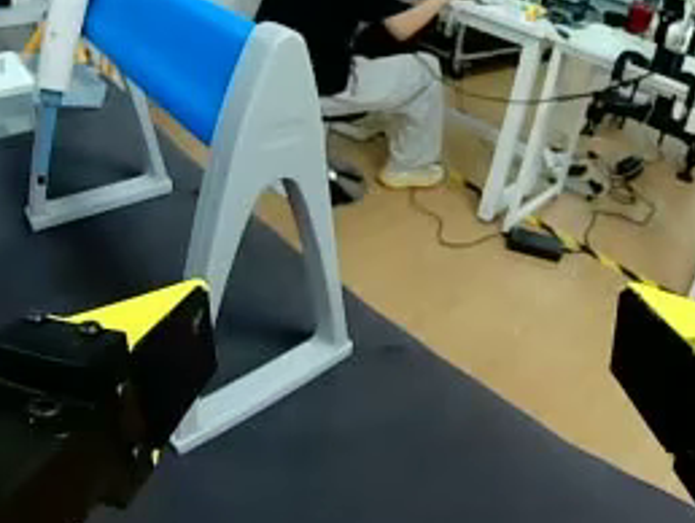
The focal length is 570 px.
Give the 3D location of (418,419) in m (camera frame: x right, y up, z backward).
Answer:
(0.049, -0.120, -0.414)

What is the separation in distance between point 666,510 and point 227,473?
0.302 m

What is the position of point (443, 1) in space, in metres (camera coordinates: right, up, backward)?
(0.307, 0.840, -1.691)

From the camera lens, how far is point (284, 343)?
461 millimetres

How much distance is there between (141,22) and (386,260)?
60.03 inches

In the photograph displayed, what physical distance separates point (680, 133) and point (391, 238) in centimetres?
188.4

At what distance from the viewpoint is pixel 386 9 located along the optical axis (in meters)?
1.645

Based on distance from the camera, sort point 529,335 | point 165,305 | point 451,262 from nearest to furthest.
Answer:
1. point 165,305
2. point 529,335
3. point 451,262

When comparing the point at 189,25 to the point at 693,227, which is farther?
the point at 693,227

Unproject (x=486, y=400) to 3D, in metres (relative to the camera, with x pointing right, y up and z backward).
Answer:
(0.103, -0.113, -0.431)

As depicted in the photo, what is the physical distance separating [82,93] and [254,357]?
475 millimetres

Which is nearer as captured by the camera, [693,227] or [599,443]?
[599,443]

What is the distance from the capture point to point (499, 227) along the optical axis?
80.54 inches

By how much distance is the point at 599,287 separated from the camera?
70.91 inches

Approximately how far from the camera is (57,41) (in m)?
0.378

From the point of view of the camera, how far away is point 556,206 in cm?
219.6

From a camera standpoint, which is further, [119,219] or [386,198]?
[386,198]

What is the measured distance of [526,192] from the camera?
7.044ft

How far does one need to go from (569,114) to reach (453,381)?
6.998 ft

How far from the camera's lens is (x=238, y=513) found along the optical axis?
1.108 ft

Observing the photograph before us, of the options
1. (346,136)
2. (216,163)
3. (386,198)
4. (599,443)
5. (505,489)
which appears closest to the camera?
(216,163)

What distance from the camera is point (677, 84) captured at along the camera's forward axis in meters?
1.307

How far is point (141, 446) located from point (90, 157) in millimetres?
614
